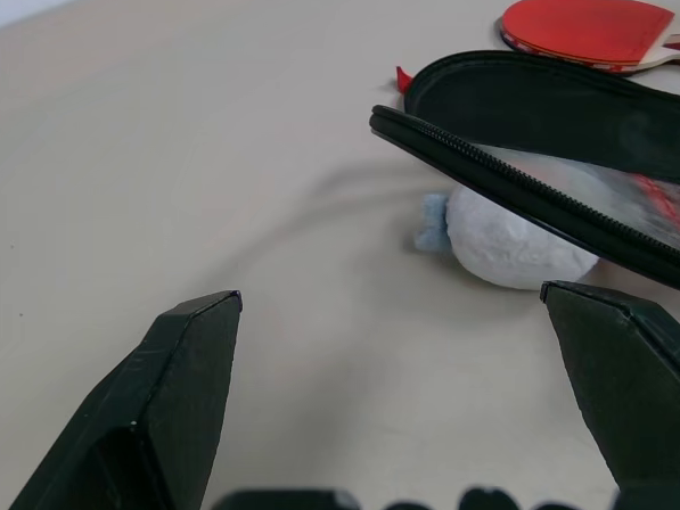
Please report the distance between the lens and the surface at (422, 251). Give it in centimetres. Around 21.6 cm
Depth estimate for the white ball located at (506, 238), please. Give it in centimetres. Around 16.1 cm
Quick one: depth of the surface at (326, 294) in centimetres? Around 20.6 cm
How far away does the surface at (149, 369) sit from the point where this was shot in centimetres? Around 6.6 cm
Estimate depth: the surface at (674, 106). Give it in centimetres. Around 28.1 cm
How far into the scene is the surface at (265, 266), counting from the camera in centimetres? Around 22.0 cm
the depth at the surface at (338, 430) in centimetres? Around 16.2 cm
Quick one: depth of the surface at (548, 59) in centimetres? Around 31.3 cm
